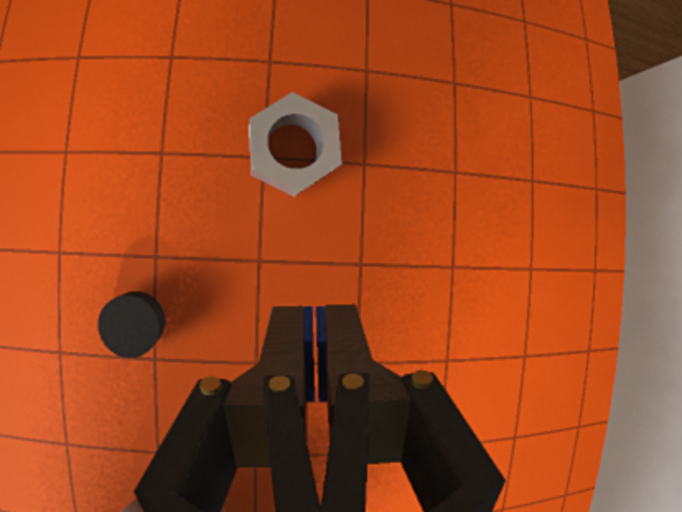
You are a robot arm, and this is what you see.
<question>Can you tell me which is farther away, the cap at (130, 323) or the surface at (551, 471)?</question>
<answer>The surface at (551, 471)</answer>
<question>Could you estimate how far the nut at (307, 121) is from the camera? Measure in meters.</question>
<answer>0.211 m</answer>
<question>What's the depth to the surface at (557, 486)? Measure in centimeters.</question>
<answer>26.2 cm</answer>
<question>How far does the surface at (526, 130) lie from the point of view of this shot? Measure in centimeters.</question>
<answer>25.0 cm</answer>
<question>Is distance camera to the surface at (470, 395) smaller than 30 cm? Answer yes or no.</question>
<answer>Yes</answer>
